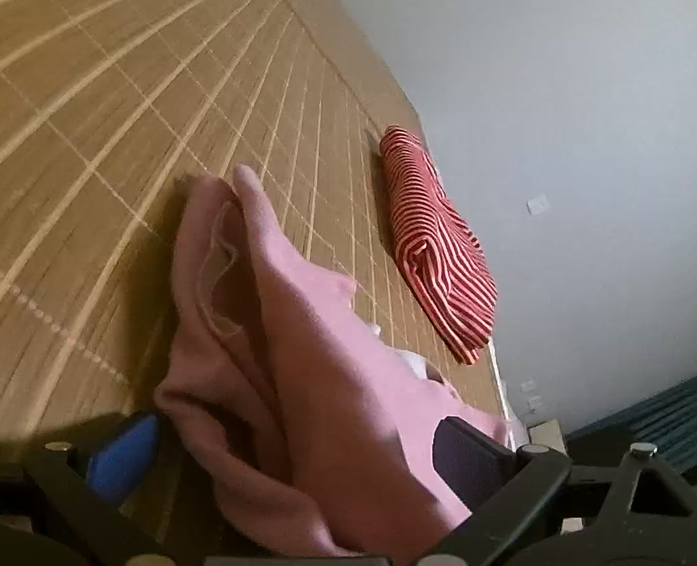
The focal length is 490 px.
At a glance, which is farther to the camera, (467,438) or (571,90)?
(571,90)

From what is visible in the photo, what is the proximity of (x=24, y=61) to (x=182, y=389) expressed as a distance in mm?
137

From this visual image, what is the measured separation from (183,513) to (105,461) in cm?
5.2

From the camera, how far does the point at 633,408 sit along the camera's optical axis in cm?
289.9

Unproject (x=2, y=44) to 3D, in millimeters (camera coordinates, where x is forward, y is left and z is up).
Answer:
(132, 123, 92)

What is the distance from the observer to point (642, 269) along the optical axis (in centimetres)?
209.0

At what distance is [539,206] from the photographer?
1894mm

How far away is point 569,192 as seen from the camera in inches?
72.72

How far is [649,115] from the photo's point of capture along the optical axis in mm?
1592

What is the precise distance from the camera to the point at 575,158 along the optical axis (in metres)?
1.75

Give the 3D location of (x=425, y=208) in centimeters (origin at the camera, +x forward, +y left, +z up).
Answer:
(51.4, -8.2, 7.9)

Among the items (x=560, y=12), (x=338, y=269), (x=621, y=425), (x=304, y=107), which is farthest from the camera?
(x=621, y=425)

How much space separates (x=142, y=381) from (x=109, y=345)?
0.02m

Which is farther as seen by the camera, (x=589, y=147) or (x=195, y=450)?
(x=589, y=147)

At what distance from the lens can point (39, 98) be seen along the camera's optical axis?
14.4 centimetres

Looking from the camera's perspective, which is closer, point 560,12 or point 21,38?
point 21,38

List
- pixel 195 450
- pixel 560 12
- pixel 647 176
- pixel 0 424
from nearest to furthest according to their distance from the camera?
pixel 0 424
pixel 195 450
pixel 560 12
pixel 647 176

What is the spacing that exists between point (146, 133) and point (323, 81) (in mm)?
428

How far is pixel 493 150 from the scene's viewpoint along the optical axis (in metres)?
1.75

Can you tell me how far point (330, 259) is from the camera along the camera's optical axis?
1.105 feet

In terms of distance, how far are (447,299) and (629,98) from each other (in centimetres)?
160.2

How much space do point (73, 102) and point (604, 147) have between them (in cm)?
196.0

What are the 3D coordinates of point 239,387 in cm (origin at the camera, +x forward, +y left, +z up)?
(15.8, 3.6, -3.4)
